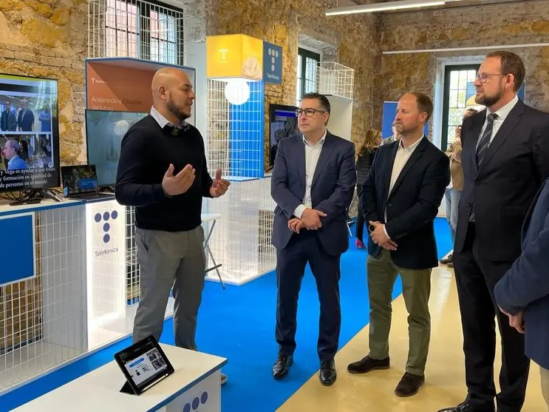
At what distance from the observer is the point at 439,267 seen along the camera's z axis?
636cm

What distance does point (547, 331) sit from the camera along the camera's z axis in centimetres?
161

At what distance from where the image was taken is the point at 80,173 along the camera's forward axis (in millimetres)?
3607

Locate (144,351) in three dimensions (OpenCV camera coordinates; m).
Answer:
(-0.50, 0.56, 2.05)

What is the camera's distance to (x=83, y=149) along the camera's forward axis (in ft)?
13.4

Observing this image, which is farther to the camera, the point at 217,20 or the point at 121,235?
the point at 217,20

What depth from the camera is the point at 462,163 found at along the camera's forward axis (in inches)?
109

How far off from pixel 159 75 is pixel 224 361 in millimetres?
1499

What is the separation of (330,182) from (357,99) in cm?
685

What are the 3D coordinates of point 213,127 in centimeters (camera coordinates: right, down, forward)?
(-66, -85, 576)

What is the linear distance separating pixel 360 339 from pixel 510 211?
6.23ft

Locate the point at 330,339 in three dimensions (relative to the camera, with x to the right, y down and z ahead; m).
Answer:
(0.35, 0.83, 3.30)

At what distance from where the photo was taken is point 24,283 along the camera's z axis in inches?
144

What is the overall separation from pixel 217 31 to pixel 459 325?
382 cm

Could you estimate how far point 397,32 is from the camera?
10.4 m

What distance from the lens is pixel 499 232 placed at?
98.5 inches

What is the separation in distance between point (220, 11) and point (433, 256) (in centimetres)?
389

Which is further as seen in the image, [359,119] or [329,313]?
[359,119]

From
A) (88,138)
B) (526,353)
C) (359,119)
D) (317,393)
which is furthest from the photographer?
(359,119)

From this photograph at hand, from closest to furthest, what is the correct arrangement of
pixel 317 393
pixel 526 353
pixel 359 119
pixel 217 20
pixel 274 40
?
pixel 526 353 → pixel 317 393 → pixel 217 20 → pixel 274 40 → pixel 359 119

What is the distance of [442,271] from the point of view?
6.21 meters

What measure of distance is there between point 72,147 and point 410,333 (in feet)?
9.00

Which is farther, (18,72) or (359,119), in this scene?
(359,119)
